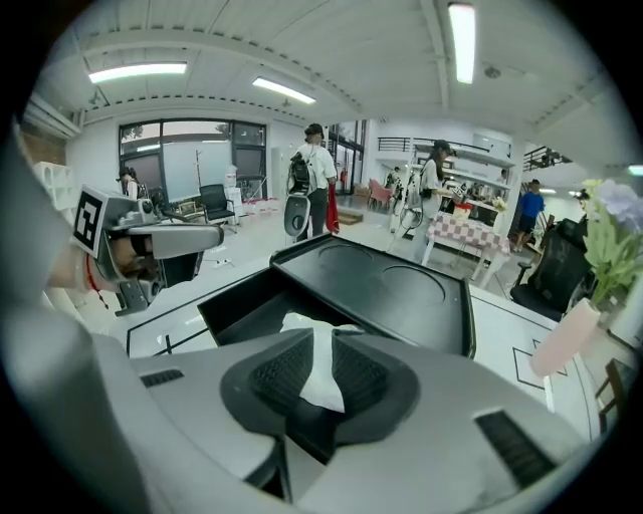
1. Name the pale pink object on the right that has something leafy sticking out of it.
A vase of flowers
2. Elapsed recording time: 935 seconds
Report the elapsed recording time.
The elapsed recording time is 935 seconds.
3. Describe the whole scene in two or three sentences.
A wide-angle view looks past a grey gripper with black jaws at a white table holding a black container and a dark tray-like piece. Another gripper-like device with a black-and-white square marker is on the left, and a pink vase of flowers is on the right. Behind them is a bright white room with people, office chairs, a table with a checkered cloth and large windows.
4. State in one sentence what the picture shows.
A gripper holds a piece of white material over a black container on a white table, with people and furniture in a large bright room behind it.
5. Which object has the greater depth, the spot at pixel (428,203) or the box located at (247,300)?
The spot at pixel (428,203).
